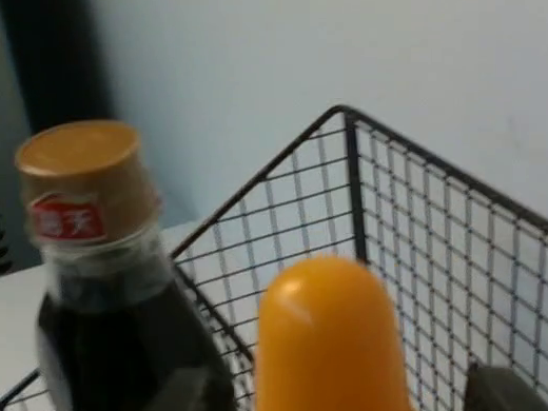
Using depth, how far is pixel (160, 24) from pixel (313, 86), in cm? Number only. Answer: 27.1
Using depth, how far is pixel (78, 90) from pixel (297, 22), in cm? Number only. Answer: 66.0
Using depth, how far is pixel (285, 81) from pixel (77, 6), in cm? Number only. Answer: 50.8
In terms of depth, which comes first from the camera: pixel (78, 90) or pixel (297, 22)? Answer: pixel (297, 22)
Which is the closer of the two, pixel (285, 81) or pixel (160, 24)? Answer: pixel (285, 81)
Along the viewing direction, how far away is pixel (313, 86), in cm? Number only. Answer: 55.7
Which one's nearer, pixel (77, 6) or pixel (190, 163)? Answer: pixel (190, 163)
